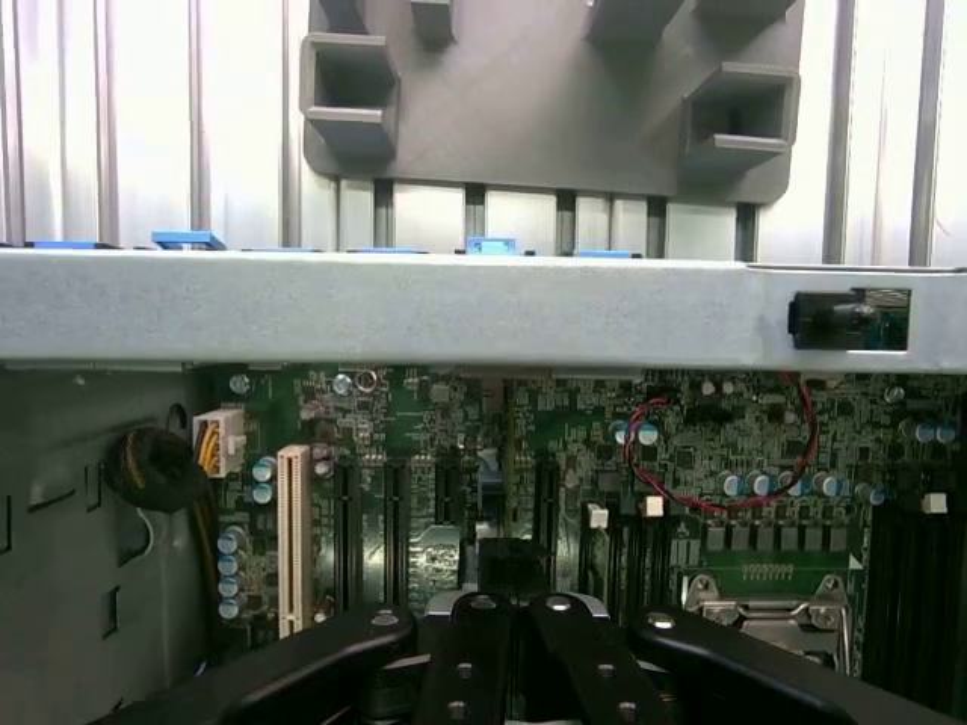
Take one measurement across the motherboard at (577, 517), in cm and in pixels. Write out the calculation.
True size: about 27.4 cm
Endpoints: (221, 509), (872, 524)
Size in the image = sqrt((872 - 221)^2 + (524 - 509)^2) = 651 px
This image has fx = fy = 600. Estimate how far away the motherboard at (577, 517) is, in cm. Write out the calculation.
Depth = focal length * true size / size in the image = 600 * 27.4 / 651 = 25.3 cm
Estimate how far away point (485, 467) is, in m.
0.22
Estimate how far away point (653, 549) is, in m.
0.25
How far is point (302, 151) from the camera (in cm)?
25.3
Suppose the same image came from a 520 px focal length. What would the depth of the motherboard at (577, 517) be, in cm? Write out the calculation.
Depth = focal length * true size / size in the image = 520 * 27.4 / 651 = 21.9 cm
